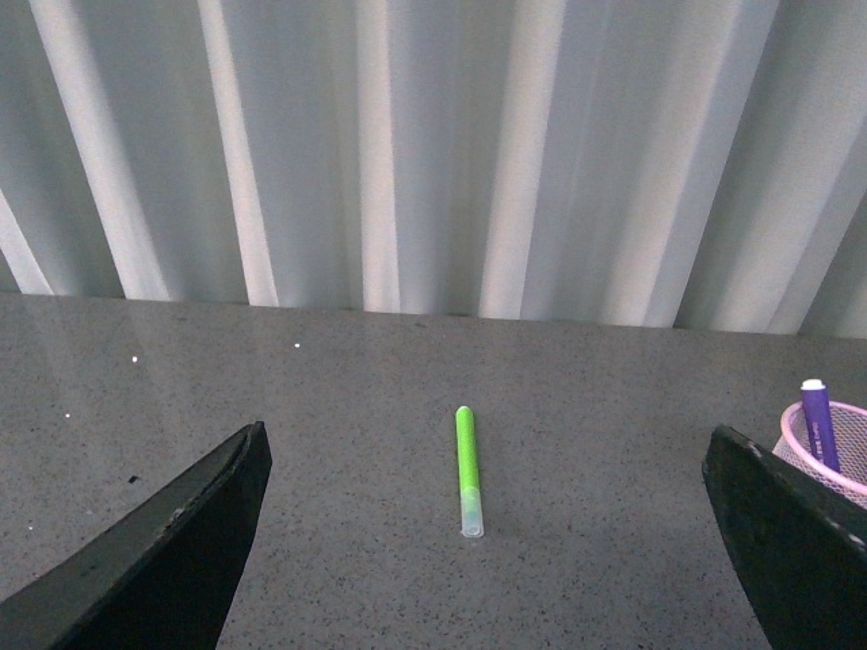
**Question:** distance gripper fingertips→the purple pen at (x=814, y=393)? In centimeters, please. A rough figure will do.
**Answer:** My estimate: 38 centimeters.

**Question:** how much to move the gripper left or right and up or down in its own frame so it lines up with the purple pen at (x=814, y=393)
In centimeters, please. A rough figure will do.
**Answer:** It's 26 centimeters to the right and 16 centimeters down in the gripper's frame.

